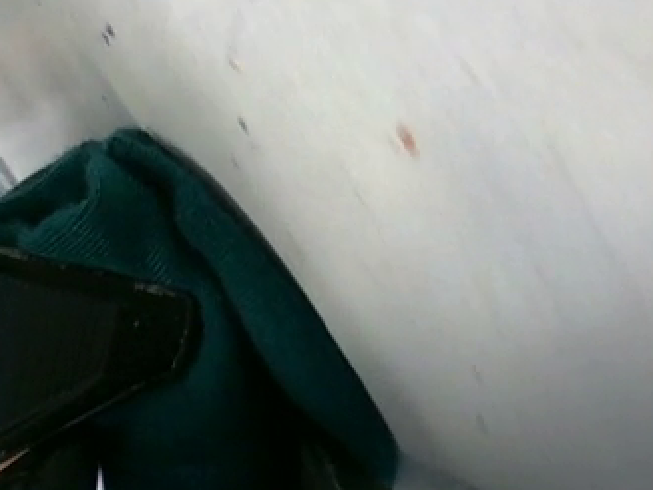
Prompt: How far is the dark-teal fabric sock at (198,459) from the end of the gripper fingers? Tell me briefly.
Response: The dark-teal fabric sock at (198,459) lies roughly 1.6 cm from the fingertips.

